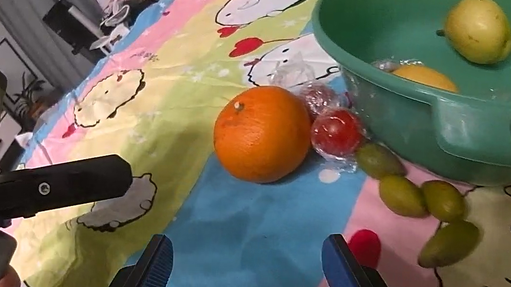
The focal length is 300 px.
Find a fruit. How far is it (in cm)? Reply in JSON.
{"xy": [261, 135], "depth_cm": 16.1}
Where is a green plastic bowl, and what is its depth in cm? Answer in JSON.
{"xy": [494, 143], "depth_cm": 7.2}
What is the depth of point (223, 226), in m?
0.183
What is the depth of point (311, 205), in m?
0.168
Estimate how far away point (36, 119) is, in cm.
181.7
